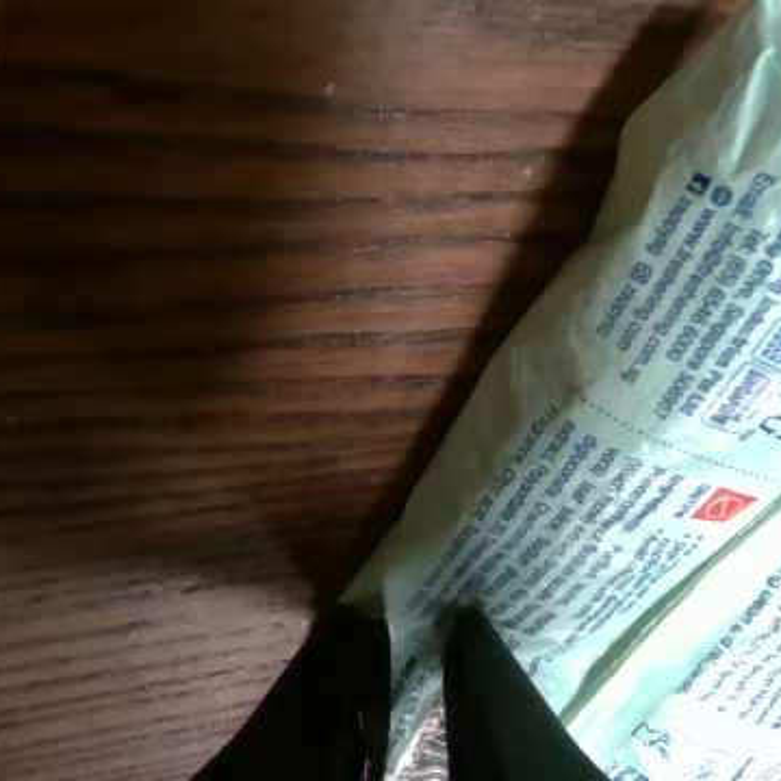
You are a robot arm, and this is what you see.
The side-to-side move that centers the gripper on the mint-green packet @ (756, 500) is 4.9 centimeters right.
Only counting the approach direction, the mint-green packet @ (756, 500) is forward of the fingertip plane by 1.0 centimeters.
